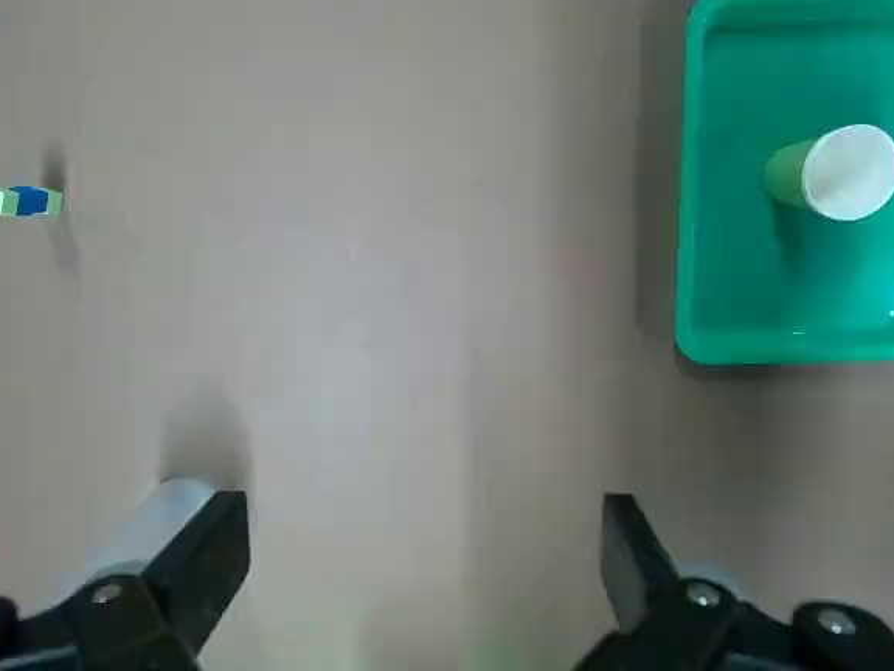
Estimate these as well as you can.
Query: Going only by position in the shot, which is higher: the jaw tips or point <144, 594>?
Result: The jaw tips are higher in the shot.
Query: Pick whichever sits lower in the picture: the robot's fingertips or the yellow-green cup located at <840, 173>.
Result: In the picture, the robot's fingertips appear lower than the yellow-green cup located at <840, 173>.
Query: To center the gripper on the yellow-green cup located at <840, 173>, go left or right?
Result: My answer: right.
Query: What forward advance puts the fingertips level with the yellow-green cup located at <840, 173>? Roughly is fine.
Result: The yellow-green cup located at <840, 173> is 31 centimetres ahead.
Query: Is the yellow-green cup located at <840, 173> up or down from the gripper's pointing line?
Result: To aim directly at the yellow-green cup located at <840, 173>, the end effector must shift, in its own frame, up.
